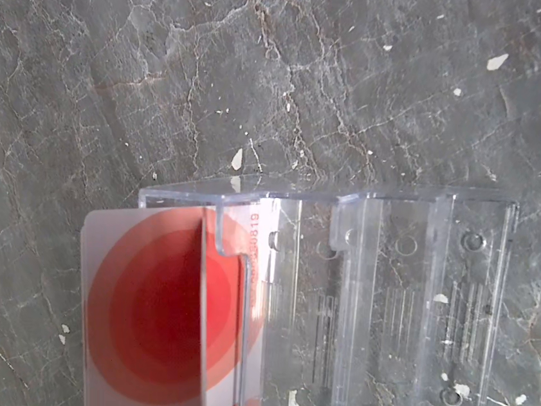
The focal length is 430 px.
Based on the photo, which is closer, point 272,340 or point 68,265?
point 272,340

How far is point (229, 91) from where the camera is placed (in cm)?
20.3

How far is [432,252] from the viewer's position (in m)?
0.185

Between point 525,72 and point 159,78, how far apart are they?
5.90 inches

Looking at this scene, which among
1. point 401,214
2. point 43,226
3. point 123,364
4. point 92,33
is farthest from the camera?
point 43,226

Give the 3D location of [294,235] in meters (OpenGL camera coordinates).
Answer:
(0.009, -0.014, -0.199)

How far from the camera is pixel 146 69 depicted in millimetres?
213

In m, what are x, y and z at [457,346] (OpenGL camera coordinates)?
(0.075, -0.055, -0.185)

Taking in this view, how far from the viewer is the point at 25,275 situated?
0.248 m

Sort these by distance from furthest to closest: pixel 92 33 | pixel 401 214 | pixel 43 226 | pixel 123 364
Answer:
pixel 43 226, pixel 92 33, pixel 401 214, pixel 123 364

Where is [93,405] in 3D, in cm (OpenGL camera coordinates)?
(-4.8, -5.1, -10.7)

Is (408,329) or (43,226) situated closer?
(408,329)

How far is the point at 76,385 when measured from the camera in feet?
0.800

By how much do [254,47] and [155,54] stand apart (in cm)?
5.0

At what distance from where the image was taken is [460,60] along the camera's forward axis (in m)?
0.178

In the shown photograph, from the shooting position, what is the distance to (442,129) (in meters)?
0.181

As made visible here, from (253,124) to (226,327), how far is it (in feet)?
0.328

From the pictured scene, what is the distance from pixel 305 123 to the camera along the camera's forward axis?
0.195 m

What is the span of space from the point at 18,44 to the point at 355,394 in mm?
248

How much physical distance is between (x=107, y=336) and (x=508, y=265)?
0.495 feet

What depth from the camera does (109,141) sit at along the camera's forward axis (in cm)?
22.3

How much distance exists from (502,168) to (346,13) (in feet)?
0.270

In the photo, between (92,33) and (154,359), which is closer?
(154,359)
